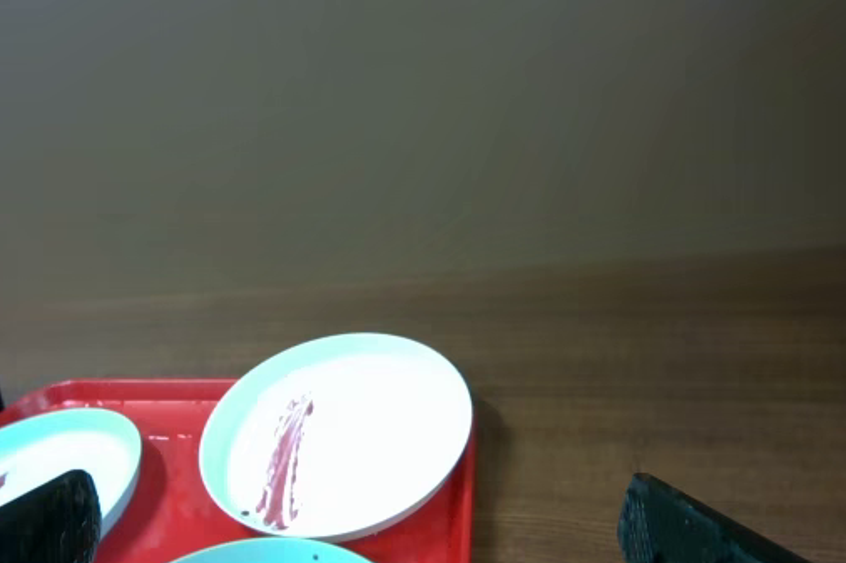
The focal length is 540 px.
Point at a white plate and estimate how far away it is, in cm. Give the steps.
Pixel: (336, 435)
Opposite edges: (203, 437), (467, 437)
Size in pixels = 467 − 203 = 264 px
Actual size ≈ 18.0 cm
Depth = focal length × actual size ÷ size in pixels = 540 × 18.0 ÷ 264 = 36.8 cm
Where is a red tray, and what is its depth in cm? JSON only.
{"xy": [173, 523], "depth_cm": 34.2}
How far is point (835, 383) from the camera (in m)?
0.360
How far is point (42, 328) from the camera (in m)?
0.674
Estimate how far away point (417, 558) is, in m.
0.291
